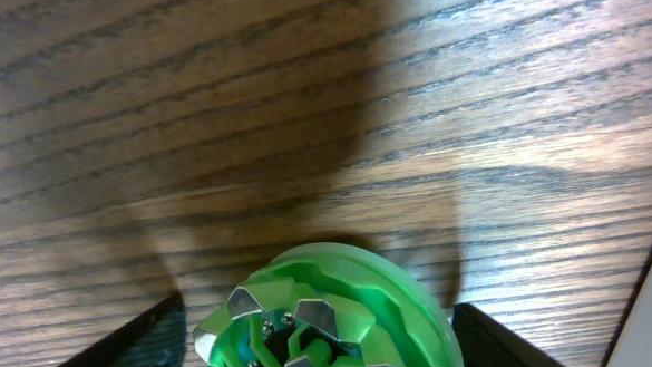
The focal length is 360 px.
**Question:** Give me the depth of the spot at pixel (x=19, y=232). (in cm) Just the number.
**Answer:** 8.1

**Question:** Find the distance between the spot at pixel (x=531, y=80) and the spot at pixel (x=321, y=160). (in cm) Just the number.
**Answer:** 4.3

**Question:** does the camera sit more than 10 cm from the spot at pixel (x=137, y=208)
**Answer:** no

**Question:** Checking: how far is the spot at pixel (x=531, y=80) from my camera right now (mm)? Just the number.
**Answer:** 69

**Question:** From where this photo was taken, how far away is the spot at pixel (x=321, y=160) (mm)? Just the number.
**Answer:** 75

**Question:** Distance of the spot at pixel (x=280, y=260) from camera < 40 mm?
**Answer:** no

